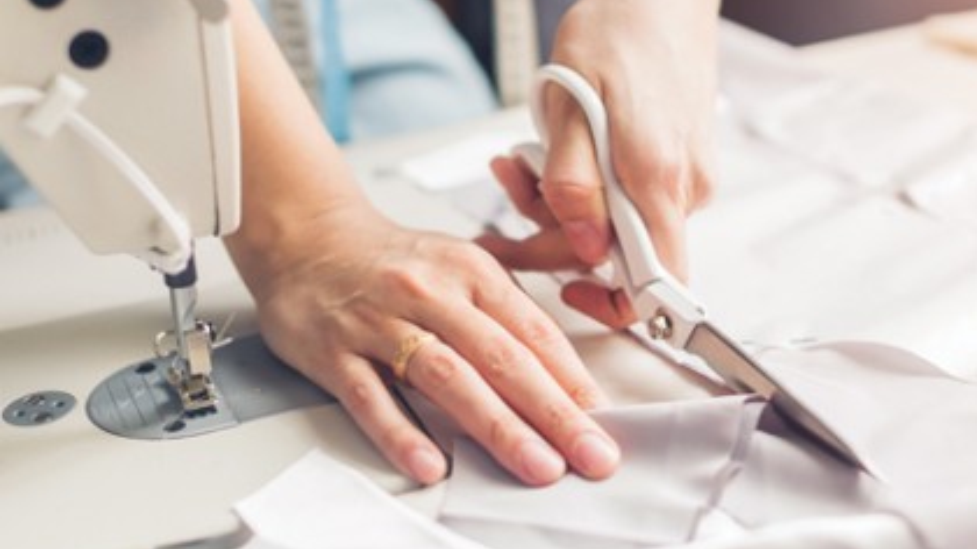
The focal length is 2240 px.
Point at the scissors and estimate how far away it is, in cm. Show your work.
Pixel: (664, 287)
Opposite edges: (533, 87), (868, 473)
Apparent size = √((868 - 533)² + (473 - 87)²) = 511 px
Real size ≈ 19.5 cm
Depth = focal length · real size / apparent size = 2240 · 19.5 / 511 = 85.5 cm
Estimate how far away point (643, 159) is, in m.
0.88
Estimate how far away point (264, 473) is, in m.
0.81
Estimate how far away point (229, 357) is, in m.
0.88
